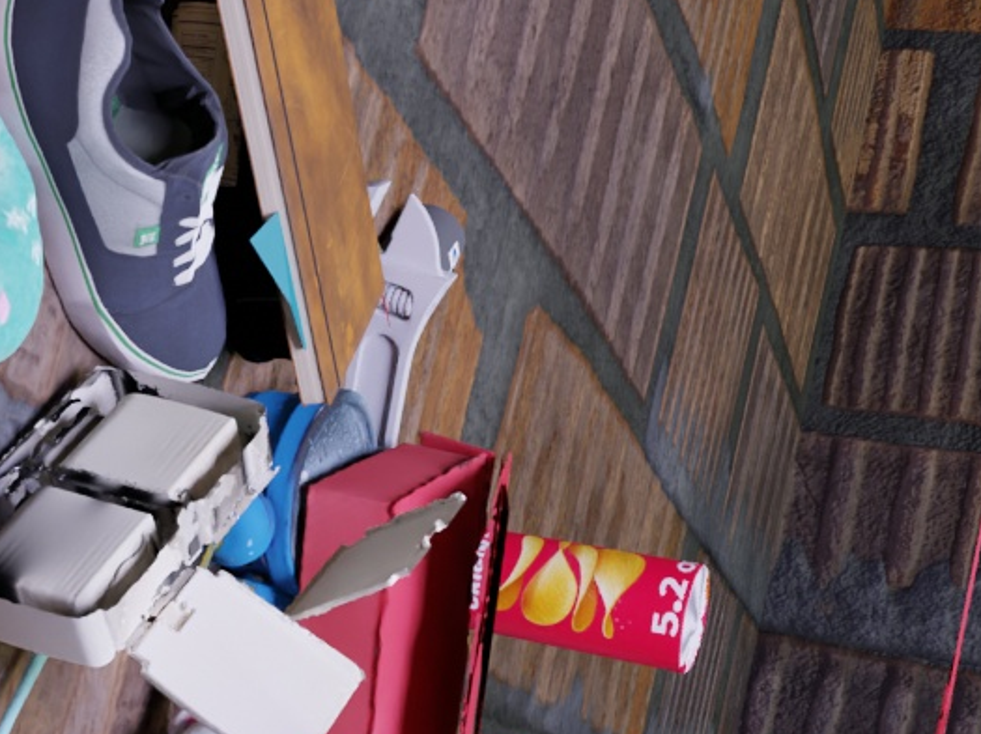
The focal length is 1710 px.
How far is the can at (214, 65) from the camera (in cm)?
79.9
